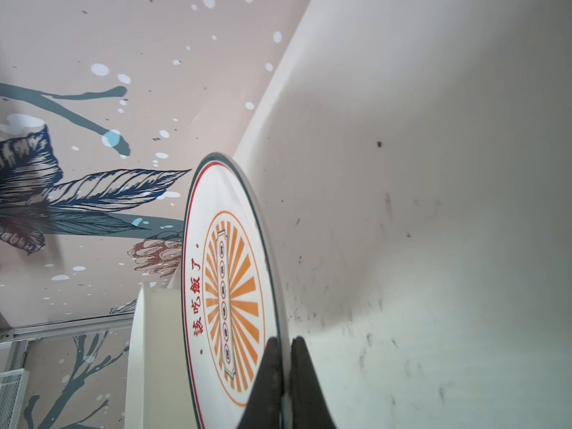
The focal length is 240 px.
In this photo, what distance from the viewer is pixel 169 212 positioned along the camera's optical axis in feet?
1.480

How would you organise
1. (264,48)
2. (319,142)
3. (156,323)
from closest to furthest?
(319,142) < (264,48) < (156,323)

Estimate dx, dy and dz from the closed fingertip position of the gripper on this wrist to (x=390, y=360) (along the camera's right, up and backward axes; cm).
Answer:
(5.8, -2.5, -3.6)

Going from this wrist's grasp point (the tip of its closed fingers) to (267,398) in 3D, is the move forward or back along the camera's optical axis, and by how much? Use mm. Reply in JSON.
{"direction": "back", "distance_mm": 29}

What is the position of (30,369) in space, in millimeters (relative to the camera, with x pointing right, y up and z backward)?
(-755, -427, -715)

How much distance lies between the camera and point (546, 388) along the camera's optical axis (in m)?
0.084

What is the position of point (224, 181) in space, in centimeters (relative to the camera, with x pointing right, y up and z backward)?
(-3.8, 2.0, -15.0)

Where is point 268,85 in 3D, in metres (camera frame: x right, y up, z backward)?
(-0.019, 0.134, -0.264)

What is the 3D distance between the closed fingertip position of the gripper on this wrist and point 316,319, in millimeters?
93

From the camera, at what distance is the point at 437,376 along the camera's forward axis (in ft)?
0.367

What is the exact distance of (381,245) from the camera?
0.140 m

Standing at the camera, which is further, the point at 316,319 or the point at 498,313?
the point at 316,319

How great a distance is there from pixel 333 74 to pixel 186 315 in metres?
0.224

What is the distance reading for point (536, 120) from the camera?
0.089 metres

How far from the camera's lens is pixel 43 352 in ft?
2.435

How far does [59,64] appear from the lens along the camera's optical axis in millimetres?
225

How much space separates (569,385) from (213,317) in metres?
0.180

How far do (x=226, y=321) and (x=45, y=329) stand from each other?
3.138 ft

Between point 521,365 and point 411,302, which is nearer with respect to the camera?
point 521,365

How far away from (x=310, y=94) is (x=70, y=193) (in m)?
0.386

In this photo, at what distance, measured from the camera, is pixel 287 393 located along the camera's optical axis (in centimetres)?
7.5

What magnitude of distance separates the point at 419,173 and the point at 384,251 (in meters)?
0.044

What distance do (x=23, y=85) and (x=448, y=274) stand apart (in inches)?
14.92

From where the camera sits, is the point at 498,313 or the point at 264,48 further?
the point at 264,48

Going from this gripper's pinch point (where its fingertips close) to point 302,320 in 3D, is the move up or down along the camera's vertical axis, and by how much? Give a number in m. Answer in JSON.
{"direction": "down", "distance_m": 0.031}

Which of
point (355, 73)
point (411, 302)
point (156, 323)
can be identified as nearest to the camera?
point (411, 302)

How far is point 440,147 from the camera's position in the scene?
0.116 meters
